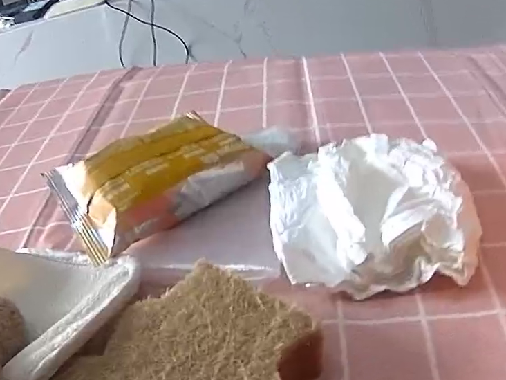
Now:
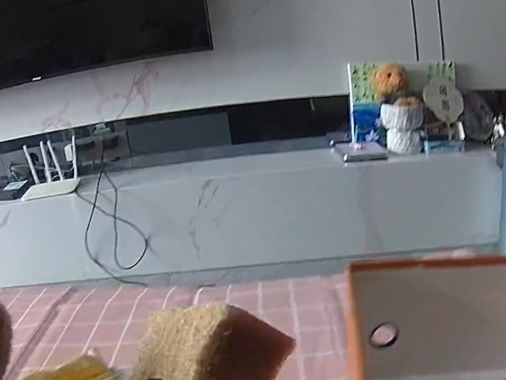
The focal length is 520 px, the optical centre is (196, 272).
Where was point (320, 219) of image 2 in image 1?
[379, 24]
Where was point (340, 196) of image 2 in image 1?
[400, 1]
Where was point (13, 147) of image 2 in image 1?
out of view
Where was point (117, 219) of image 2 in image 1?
[154, 27]
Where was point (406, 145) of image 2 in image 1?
out of view
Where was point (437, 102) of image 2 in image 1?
out of view
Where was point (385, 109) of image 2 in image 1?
out of view
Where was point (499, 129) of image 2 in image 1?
out of view
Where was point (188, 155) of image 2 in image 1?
out of view
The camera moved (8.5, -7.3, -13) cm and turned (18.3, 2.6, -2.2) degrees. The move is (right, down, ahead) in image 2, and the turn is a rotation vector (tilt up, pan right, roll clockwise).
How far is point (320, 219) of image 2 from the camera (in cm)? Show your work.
Match in image 1: (379, 24)
Lens distortion: too large to triangulate
Depth by eye ≈ 158.8 cm
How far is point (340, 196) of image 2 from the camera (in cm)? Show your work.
Match in image 1: (400, 1)
Lens distortion: too large to triangulate
Depth by eye ≈ 155.1 cm
